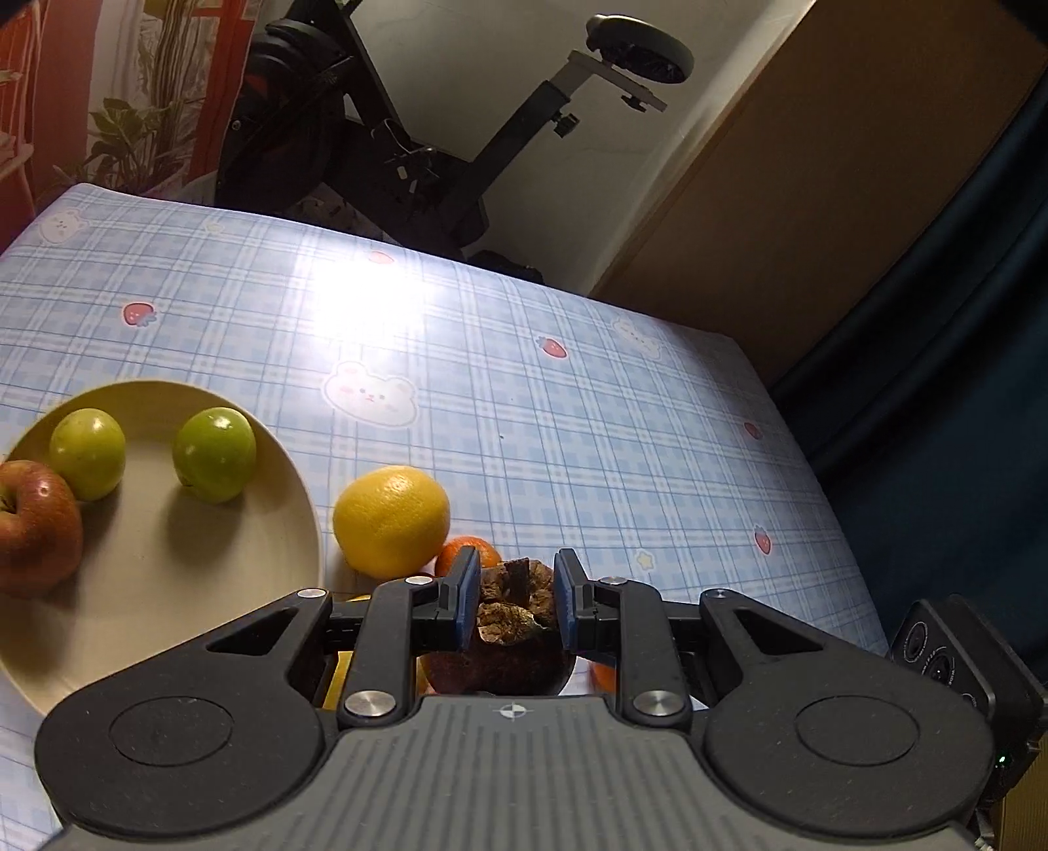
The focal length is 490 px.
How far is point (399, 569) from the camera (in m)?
0.22
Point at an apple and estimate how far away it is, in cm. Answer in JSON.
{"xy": [213, 453], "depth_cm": 19.9}
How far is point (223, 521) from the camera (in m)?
0.22
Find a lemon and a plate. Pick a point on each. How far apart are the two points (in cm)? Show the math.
Lemon: pixel (391, 521), depth ≈ 21.5 cm
Plate: pixel (172, 565), depth ≈ 19.2 cm
Gap across the image ≈ 11.5 cm
Depth gap = 21.5 − 19.2 = 2.3 cm
Distance = √(gap across the image² + depth gap²) = √(11.5² + 2.3²) = 11.7 cm
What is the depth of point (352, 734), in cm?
5.2
